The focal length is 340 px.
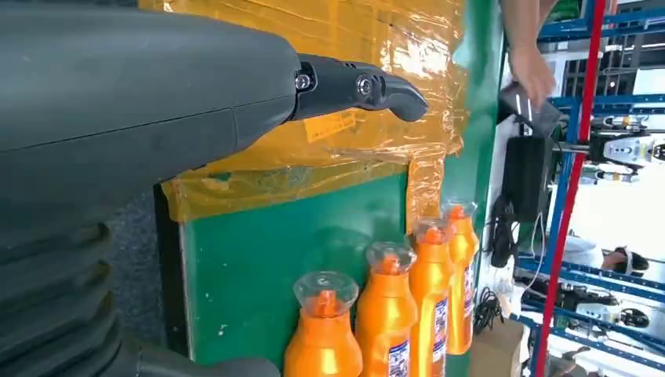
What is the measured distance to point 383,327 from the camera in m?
0.390

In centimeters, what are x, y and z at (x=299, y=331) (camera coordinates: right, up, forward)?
(-3.7, -13.4, 32.0)

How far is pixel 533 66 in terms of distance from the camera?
722mm

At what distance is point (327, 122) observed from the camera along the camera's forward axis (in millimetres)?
326

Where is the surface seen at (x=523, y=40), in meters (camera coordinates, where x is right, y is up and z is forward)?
(0.389, 0.314, 0.697)

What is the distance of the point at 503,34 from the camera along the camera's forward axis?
73.8 centimetres

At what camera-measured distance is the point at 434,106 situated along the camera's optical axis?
512mm

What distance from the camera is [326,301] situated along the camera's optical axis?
0.307 metres

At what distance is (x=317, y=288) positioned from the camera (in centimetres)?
32.0

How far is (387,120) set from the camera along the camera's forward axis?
41.3cm

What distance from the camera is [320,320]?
0.309 m
